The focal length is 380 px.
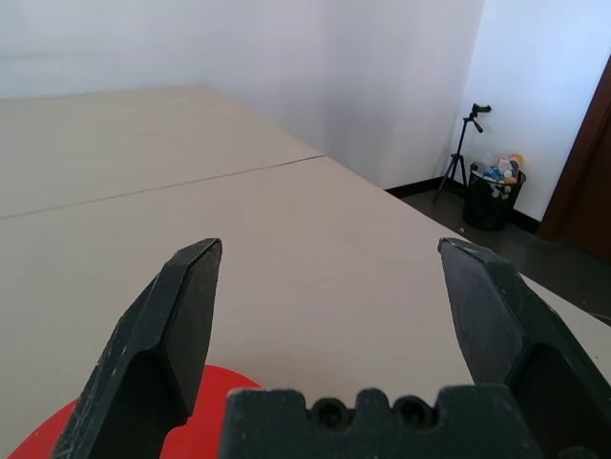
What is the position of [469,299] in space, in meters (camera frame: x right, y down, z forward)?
(0.046, 0.019, 0.102)

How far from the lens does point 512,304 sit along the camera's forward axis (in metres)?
0.084

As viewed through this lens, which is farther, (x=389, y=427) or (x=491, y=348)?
(x=491, y=348)

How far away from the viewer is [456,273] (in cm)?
11.0

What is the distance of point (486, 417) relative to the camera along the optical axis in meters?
0.057

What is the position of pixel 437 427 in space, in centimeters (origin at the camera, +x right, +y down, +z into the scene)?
(2.1, 3.0, 5.6)

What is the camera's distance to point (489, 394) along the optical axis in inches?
2.39

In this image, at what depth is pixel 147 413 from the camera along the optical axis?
7.8 centimetres

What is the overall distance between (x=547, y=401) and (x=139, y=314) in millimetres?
88

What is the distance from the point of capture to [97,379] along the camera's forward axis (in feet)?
0.232

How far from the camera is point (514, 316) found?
0.265 ft

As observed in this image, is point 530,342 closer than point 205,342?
Yes

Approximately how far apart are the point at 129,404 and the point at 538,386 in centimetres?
8.2

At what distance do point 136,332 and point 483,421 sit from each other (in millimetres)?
67

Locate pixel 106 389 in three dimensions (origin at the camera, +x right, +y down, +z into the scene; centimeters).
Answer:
(-3.5, 2.9, 6.8)

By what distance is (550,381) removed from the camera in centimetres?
7.5

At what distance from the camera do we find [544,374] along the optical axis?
76 millimetres

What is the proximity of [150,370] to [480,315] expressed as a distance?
0.079 meters
